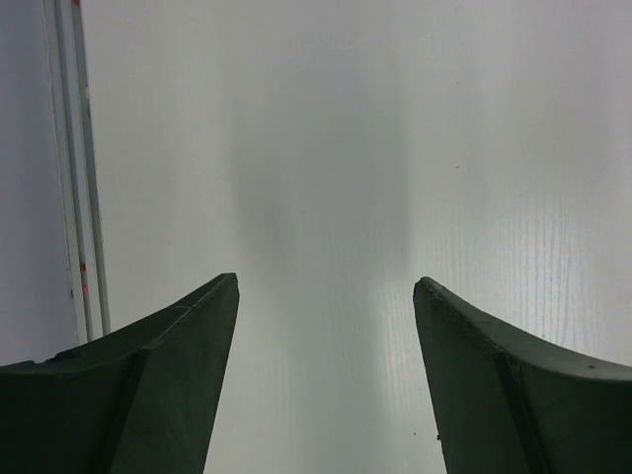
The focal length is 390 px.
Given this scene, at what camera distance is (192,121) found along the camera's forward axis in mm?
313

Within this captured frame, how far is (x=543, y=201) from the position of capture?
0.946 feet

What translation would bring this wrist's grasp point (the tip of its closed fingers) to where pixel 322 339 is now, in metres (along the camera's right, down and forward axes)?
(0.000, 0.063, 0.162)

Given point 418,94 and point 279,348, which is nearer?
point 418,94

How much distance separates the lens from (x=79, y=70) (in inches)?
13.05

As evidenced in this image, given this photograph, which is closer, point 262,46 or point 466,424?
point 466,424

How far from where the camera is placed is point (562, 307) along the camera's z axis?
0.954 ft

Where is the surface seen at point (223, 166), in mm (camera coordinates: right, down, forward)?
(-79, -58, 313)

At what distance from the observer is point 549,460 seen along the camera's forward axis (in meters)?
0.063

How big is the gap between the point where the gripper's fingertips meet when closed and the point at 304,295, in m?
0.164

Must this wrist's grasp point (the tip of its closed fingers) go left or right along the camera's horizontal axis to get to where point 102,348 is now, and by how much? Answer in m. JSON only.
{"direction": "left", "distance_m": 0.046}

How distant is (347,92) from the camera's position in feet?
0.982

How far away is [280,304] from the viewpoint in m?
0.313

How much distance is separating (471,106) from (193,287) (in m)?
0.264

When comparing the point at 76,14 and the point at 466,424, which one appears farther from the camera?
the point at 76,14

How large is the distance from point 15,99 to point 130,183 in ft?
0.430

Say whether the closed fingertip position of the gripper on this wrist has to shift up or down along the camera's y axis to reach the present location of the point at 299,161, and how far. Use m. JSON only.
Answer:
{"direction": "up", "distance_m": 0.079}

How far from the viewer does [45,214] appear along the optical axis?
0.353 m

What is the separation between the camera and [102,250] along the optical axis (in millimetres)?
329

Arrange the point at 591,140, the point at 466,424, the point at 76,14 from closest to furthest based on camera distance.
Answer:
the point at 466,424
the point at 591,140
the point at 76,14

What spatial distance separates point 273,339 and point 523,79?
279mm

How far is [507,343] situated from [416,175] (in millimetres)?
227

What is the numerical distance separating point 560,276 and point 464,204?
3.56 inches

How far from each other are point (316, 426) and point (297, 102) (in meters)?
0.262

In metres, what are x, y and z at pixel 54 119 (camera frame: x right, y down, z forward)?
(-0.249, -0.110, 0.356)

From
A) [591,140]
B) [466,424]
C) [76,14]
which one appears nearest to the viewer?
[466,424]

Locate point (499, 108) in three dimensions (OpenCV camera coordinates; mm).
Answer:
(134, -98, 288)
